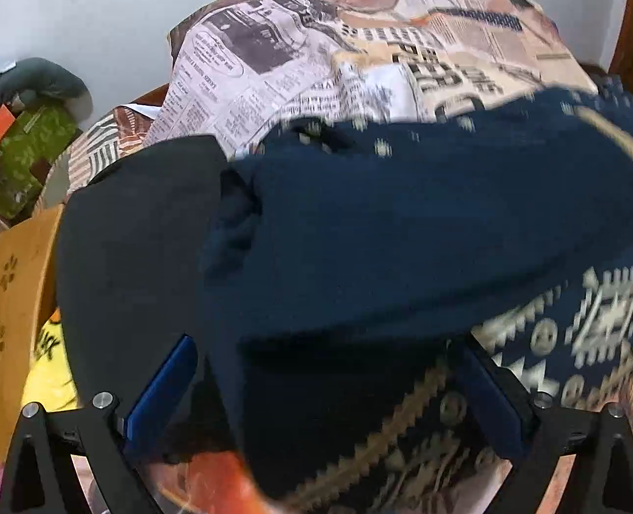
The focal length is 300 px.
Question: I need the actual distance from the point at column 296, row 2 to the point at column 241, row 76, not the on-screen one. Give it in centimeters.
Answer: 17 cm.

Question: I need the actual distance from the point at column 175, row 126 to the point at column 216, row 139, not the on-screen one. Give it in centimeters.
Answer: 6 cm.

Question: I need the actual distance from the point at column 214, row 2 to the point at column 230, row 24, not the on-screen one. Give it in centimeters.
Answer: 9 cm.

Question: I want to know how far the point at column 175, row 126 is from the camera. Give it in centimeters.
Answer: 27 cm.

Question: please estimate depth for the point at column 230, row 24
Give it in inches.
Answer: 11 in.

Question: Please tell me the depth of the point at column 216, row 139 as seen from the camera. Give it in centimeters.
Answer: 25 cm.

